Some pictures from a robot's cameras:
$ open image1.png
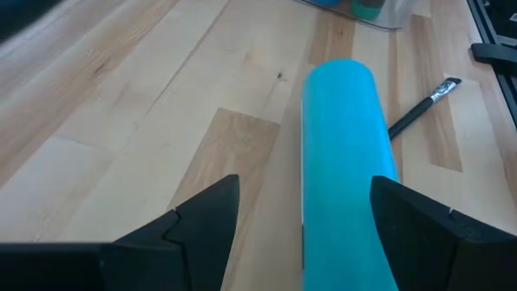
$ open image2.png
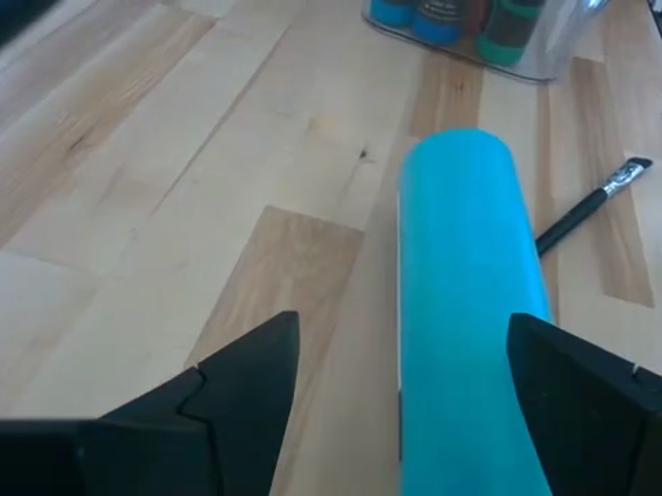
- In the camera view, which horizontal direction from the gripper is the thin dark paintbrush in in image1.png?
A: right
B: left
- A
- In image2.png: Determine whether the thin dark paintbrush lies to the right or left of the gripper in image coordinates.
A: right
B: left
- A
